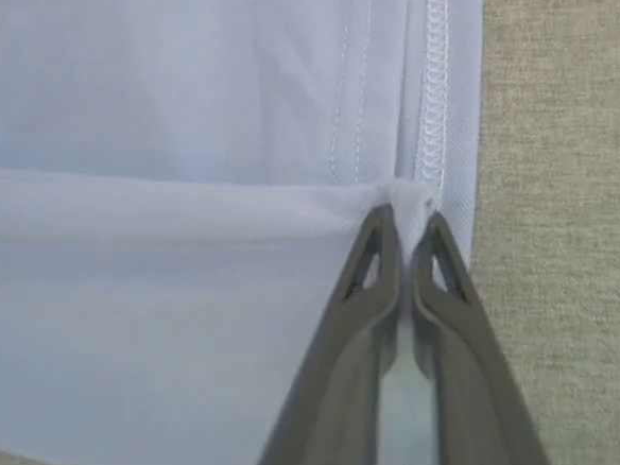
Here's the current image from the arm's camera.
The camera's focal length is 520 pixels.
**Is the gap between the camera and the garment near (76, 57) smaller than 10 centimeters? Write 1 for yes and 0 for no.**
0

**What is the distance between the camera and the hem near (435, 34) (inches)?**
5.5 inches

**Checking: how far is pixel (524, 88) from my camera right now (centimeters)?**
13.5 centimeters

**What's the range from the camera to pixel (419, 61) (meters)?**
0.140 meters

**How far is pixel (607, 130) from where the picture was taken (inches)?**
5.0 inches

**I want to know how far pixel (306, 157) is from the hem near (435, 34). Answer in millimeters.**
50 millimeters

